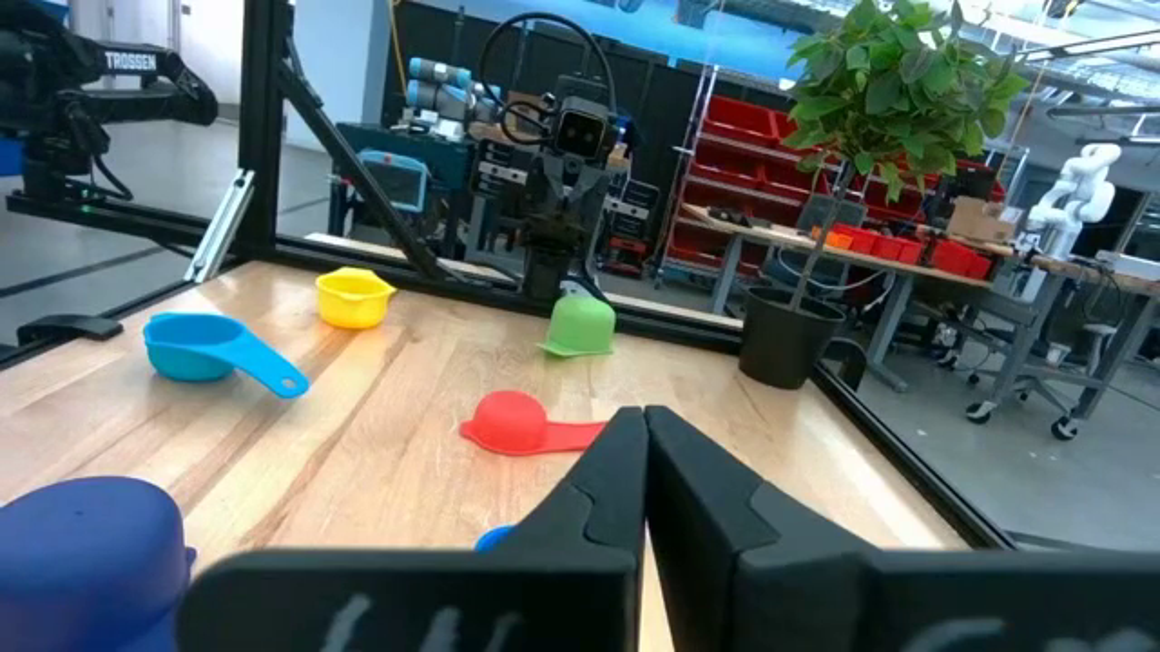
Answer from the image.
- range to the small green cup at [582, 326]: 64.8 centimeters.
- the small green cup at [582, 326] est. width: 7.1 centimeters.
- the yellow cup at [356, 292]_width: 6.3 centimeters.
